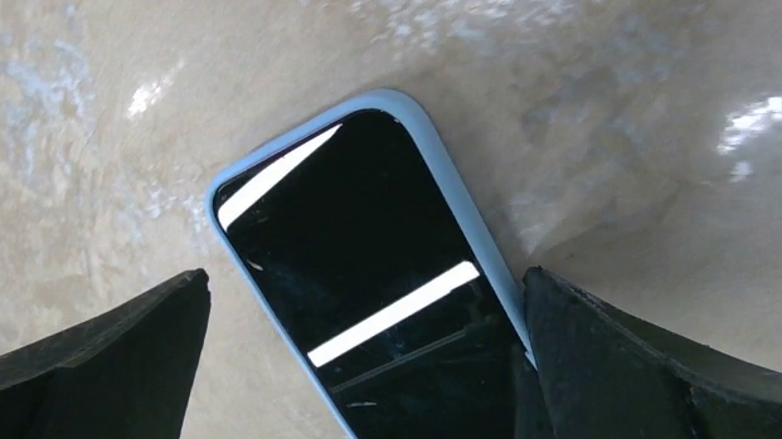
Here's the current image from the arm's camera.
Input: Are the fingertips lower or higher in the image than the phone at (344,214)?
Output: lower
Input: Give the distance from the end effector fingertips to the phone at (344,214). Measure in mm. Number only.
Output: 26
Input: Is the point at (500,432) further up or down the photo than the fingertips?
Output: down
